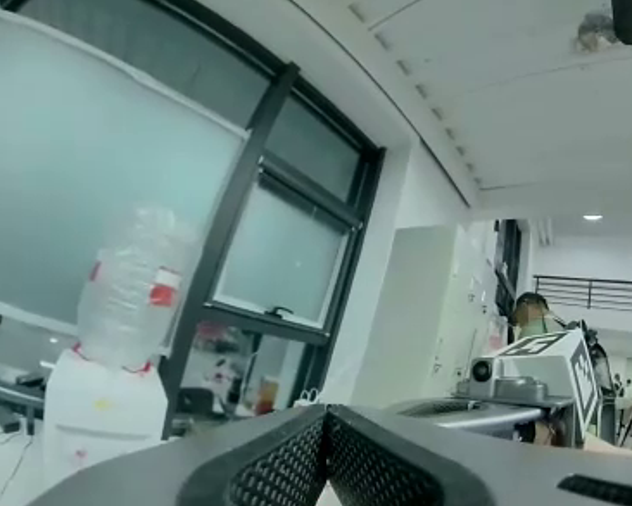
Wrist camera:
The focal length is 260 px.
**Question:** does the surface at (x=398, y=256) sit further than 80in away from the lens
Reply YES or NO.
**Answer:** NO

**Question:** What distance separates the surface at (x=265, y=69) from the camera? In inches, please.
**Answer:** around 60.0in

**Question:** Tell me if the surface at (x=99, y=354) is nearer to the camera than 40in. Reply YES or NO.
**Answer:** YES

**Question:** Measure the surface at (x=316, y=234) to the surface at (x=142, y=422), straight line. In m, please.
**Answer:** around 1.392m

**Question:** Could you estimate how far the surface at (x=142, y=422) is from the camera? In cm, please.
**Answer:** around 51.1cm

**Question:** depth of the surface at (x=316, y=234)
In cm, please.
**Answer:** around 171.0cm

